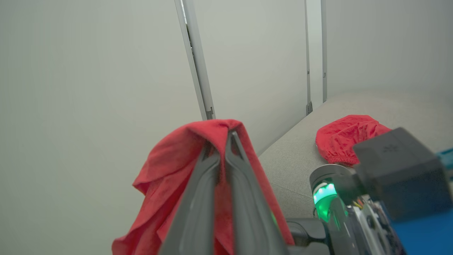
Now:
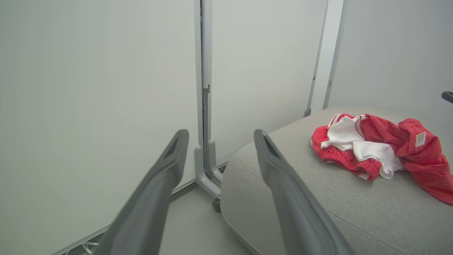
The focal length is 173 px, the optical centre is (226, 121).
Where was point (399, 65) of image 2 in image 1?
[388, 45]
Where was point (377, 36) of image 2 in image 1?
[360, 22]
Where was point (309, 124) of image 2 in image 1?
[312, 125]
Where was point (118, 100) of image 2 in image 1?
[134, 142]
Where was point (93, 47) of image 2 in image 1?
[105, 103]
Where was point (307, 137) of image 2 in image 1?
[313, 140]
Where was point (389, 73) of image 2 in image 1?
[380, 54]
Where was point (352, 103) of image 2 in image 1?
[350, 90]
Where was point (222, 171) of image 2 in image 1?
hidden
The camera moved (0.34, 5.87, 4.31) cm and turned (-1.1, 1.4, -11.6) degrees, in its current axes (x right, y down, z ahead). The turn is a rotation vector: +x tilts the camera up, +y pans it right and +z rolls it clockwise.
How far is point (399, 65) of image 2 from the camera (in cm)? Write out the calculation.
In image 1: (388, 45)
Lens distortion: too large to triangulate
Depth: about 102.8 cm
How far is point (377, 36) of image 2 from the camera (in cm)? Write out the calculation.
In image 1: (360, 22)
Lens distortion: too large to triangulate
Depth: about 109.2 cm
